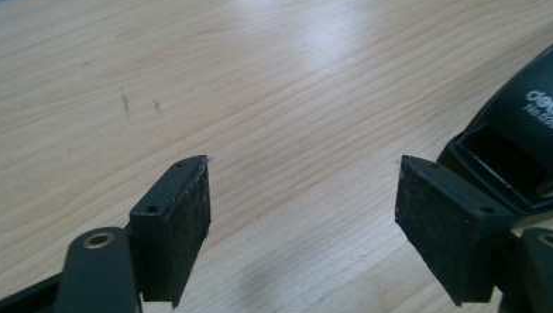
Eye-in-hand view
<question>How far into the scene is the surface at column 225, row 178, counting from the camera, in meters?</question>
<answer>0.173 meters.</answer>
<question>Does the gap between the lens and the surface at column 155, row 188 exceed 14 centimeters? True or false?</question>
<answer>False.</answer>
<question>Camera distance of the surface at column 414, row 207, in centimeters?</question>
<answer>9.1 centimeters.</answer>
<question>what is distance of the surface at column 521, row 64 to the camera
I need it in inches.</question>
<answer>7.8 inches.</answer>
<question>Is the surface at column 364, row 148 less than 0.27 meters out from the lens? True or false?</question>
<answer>True.</answer>
